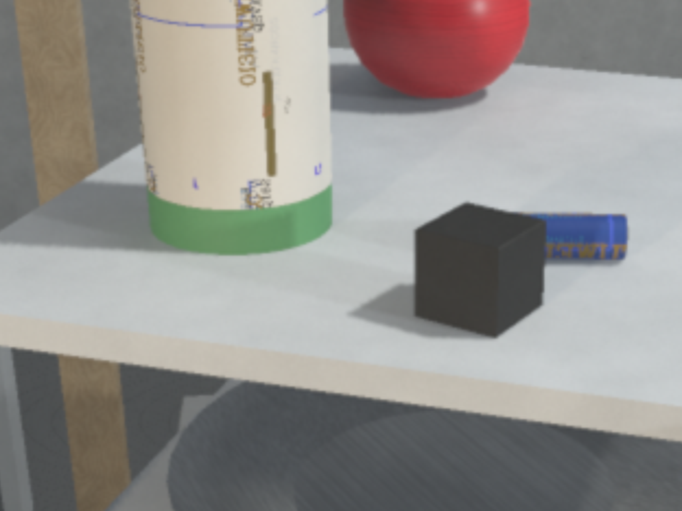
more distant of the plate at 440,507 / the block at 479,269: the plate
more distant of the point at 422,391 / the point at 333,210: the point at 333,210
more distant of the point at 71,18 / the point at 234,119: the point at 71,18
